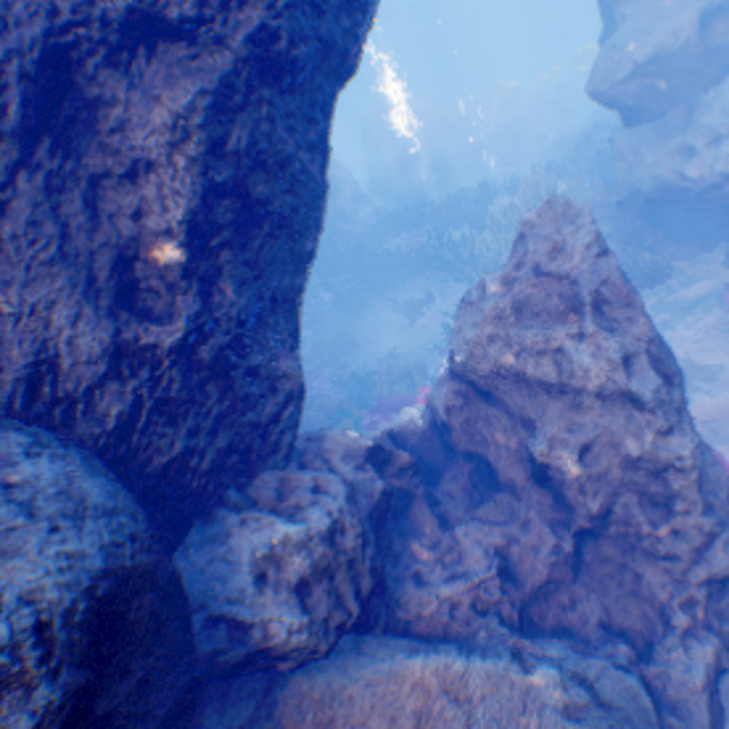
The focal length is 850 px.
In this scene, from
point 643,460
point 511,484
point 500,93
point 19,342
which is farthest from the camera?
point 500,93

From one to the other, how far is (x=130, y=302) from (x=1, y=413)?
101 cm

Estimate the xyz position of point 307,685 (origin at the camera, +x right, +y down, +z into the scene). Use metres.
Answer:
(-0.31, 2.01, 5.56)

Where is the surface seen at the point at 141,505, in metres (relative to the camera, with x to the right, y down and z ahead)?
(-1.16, 0.75, 4.87)

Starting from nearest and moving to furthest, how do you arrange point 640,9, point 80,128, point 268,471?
1. point 80,128
2. point 268,471
3. point 640,9

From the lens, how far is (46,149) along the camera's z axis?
5.06 metres

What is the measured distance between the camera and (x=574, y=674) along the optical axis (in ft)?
18.3

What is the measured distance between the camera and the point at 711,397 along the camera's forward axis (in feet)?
36.8

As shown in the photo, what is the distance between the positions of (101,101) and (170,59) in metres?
0.49

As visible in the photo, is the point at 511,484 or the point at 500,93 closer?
the point at 511,484

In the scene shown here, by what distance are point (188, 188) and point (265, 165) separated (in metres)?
0.71

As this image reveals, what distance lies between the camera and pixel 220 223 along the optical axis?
5625mm

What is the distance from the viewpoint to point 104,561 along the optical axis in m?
4.02

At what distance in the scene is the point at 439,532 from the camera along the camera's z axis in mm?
7278

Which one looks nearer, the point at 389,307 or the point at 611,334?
the point at 611,334

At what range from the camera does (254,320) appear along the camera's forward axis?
6104 mm

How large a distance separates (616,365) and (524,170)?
1038 inches

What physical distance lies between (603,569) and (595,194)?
39.8 feet

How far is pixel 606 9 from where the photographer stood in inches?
682

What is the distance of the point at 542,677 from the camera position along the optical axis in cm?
550

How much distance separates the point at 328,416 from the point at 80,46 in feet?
34.4

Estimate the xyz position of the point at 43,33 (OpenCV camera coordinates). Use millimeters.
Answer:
(-1740, -1860, 4960)

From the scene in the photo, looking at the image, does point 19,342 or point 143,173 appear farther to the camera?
point 143,173
